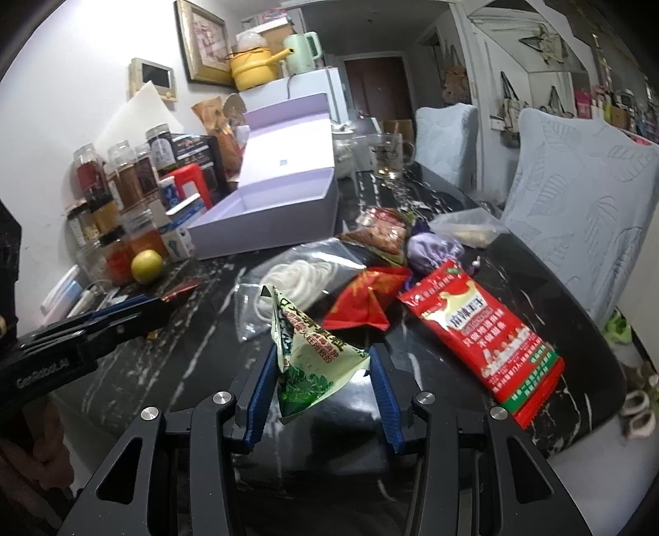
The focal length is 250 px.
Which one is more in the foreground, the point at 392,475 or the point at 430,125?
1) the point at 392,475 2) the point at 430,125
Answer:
1)
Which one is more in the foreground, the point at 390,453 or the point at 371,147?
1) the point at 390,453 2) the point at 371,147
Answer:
1)
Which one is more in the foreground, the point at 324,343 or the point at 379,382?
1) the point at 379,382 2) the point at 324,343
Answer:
1)
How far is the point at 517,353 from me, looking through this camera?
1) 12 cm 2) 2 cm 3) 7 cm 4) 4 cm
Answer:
1)
